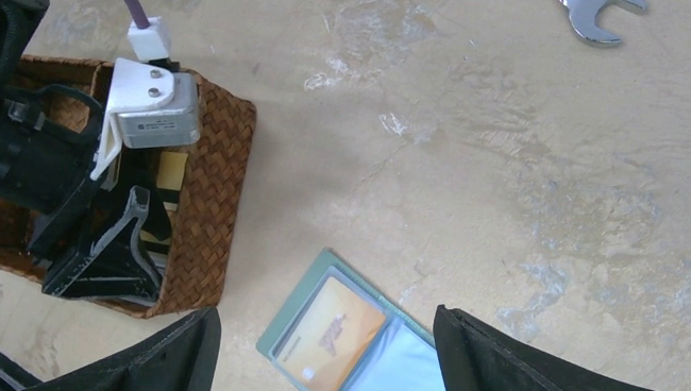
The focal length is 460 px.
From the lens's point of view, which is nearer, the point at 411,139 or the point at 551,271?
the point at 551,271

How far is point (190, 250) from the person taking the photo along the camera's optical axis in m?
0.350

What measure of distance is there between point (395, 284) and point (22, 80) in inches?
16.51

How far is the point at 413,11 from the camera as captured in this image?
37.5cm

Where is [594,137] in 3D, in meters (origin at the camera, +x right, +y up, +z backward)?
(0.171, 0.040, -0.321)

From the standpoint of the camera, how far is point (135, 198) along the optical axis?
27.3 centimetres

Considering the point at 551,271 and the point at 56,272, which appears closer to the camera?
the point at 56,272

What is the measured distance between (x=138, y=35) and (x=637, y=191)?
327mm

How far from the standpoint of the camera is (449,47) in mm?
362

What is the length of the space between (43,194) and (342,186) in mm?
209

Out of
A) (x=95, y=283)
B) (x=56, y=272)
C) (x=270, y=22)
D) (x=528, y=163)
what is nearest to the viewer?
(x=56, y=272)

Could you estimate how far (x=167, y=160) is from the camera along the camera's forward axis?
0.432 metres

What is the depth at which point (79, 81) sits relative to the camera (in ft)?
1.414

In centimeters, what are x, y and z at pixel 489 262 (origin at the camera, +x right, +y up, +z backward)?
(10.4, -4.9, -33.4)

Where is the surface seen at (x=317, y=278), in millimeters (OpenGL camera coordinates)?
(-23, -68, -372)

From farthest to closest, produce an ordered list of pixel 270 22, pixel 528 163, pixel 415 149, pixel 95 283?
1. pixel 270 22
2. pixel 415 149
3. pixel 528 163
4. pixel 95 283

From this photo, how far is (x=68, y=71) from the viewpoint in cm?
41.1

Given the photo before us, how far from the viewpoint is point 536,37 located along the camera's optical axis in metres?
0.342

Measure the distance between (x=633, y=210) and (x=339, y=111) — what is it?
225 mm

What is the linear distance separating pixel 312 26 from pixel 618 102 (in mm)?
245

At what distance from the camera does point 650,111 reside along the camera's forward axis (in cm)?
31.2

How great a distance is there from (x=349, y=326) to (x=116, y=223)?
0.601 ft

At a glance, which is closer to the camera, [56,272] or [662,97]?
[56,272]
